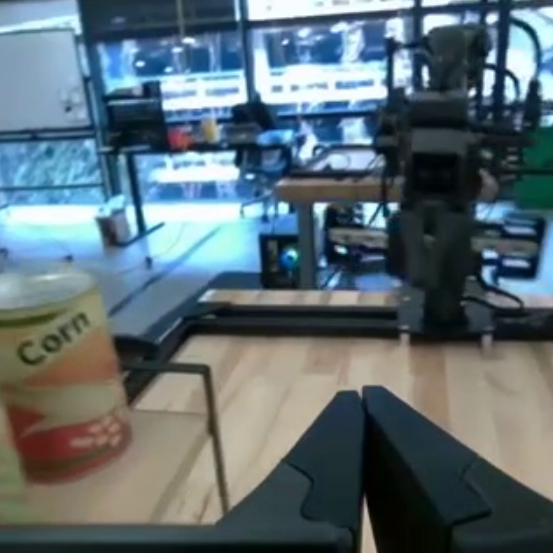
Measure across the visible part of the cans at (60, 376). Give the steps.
Physical span: about 10.8 cm
Edge pixels: (21, 274), (96, 468)
Span in the image = sqrt((96 - 21)^2 + (468 - 274)^2) = 208 px
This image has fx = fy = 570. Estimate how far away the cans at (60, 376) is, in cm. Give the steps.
Depth = focal length * physical span / span in the image = 570 * 10.8 / 208 = 29.6 cm
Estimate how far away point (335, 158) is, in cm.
238.9
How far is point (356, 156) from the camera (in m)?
2.404
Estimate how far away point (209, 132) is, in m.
3.981
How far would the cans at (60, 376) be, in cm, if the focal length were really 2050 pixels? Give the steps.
Depth = focal length * physical span / span in the image = 2050 * 10.8 / 208 = 106.4 cm
